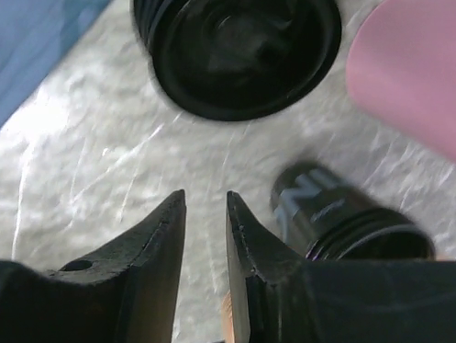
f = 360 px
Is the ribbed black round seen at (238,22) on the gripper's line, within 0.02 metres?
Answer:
Nope.
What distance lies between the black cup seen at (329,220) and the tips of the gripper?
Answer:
0.116 metres.
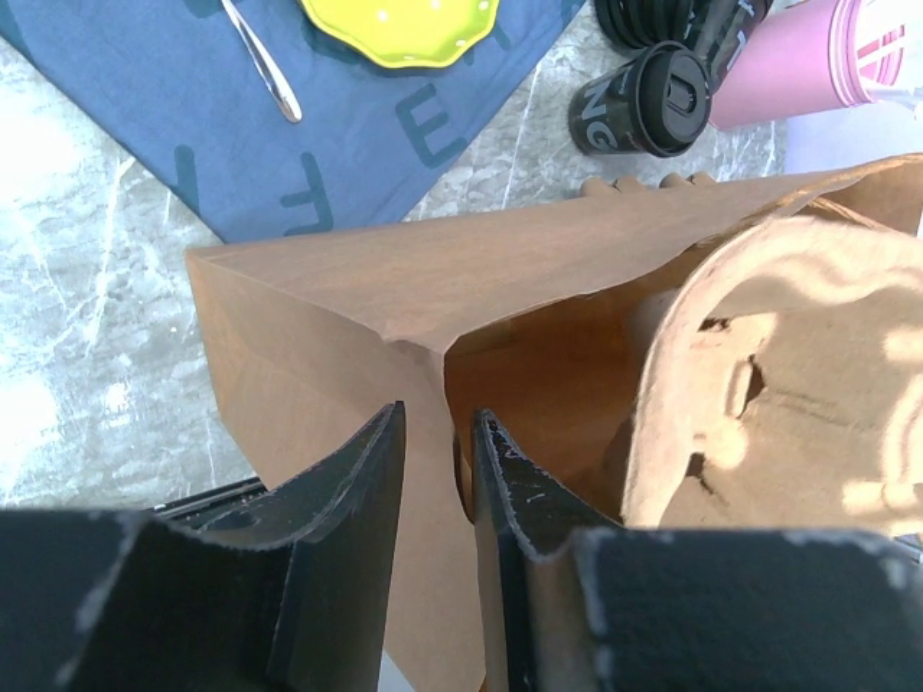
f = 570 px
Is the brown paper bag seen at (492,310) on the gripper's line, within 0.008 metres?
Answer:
Nope.
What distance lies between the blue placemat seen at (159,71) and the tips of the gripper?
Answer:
0.317 metres.
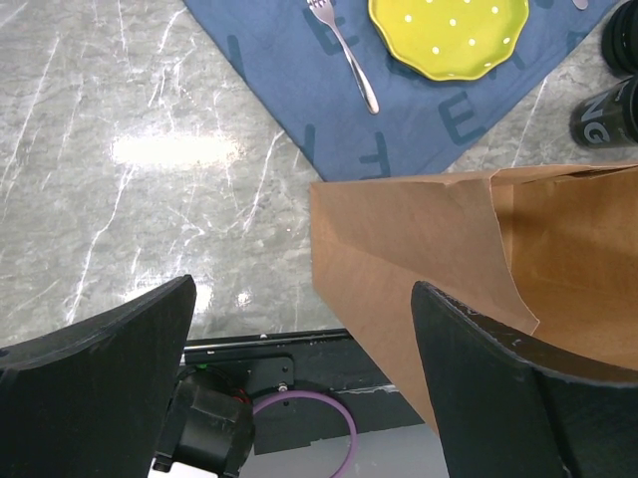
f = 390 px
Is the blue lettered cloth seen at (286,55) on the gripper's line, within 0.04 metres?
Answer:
Nope.
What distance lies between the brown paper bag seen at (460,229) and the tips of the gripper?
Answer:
0.072 metres.
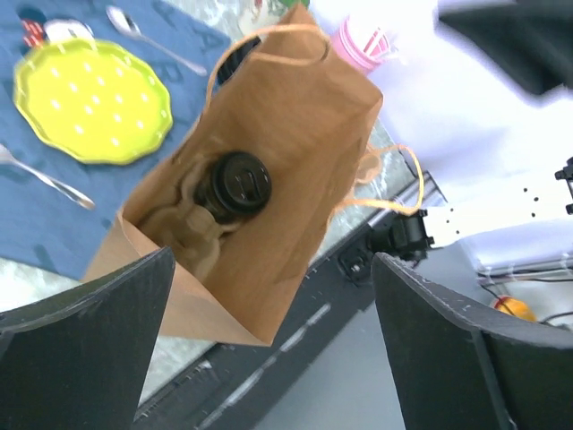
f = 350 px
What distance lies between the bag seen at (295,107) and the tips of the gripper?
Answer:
0.289 metres.
